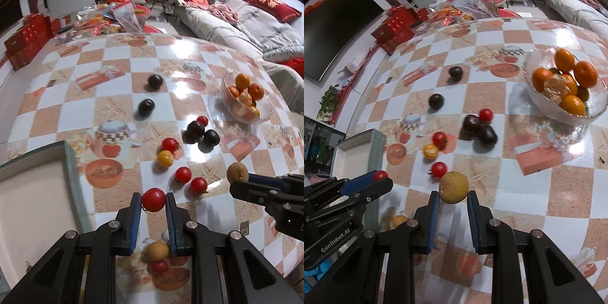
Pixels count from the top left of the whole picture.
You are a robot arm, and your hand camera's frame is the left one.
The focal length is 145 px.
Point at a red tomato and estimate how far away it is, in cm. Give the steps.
Pixel: (153, 200)
Opposite edges: (153, 187), (153, 212)
Apparent size = 212 - 187 = 25 px
Real size ≈ 2.1 cm
Depth = focal length * real size / apparent size = 145 * 2.1 / 25 = 12.2 cm
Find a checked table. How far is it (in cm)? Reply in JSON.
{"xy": [114, 98], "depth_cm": 22.5}
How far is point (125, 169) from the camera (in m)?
0.19
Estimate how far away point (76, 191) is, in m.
0.14
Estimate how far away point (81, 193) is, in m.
0.17
